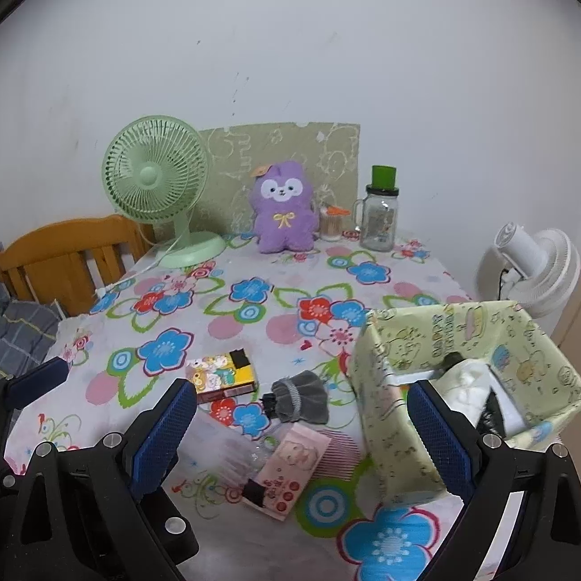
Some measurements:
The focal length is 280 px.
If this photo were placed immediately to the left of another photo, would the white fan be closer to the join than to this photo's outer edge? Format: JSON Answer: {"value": "yes"}
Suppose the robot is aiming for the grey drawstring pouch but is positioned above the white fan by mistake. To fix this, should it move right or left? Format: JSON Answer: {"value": "left"}
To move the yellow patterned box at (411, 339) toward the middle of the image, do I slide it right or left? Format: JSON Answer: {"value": "left"}
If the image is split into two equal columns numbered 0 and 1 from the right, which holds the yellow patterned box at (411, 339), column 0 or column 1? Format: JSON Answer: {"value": "column 0"}
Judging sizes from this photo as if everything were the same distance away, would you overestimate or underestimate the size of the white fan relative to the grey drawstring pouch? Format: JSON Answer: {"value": "underestimate"}
